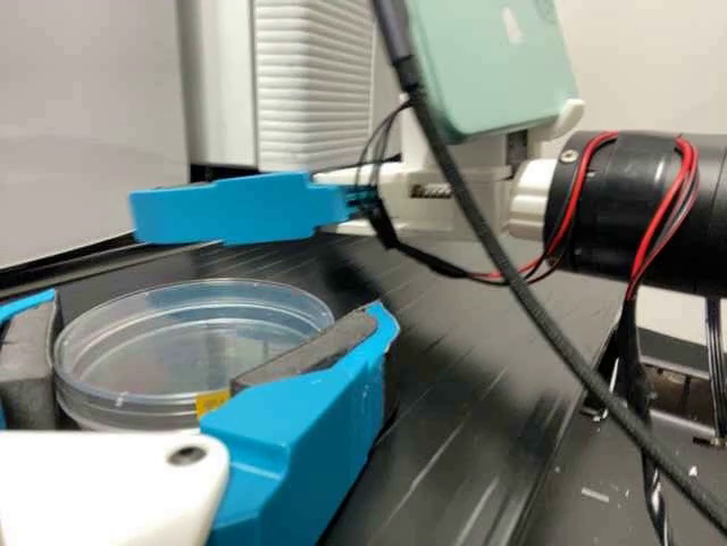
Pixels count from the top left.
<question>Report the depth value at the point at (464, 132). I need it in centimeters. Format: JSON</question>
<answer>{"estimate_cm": 16.5}</answer>
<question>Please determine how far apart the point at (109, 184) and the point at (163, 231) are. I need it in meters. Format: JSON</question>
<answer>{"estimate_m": 0.115}</answer>
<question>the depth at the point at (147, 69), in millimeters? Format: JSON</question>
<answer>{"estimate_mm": 364}</answer>
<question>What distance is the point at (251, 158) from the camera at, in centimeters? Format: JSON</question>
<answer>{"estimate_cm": 41.8}</answer>
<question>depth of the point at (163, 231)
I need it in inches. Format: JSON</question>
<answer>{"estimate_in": 10.7}</answer>
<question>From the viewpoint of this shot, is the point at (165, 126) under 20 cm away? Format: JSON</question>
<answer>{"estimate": false}</answer>
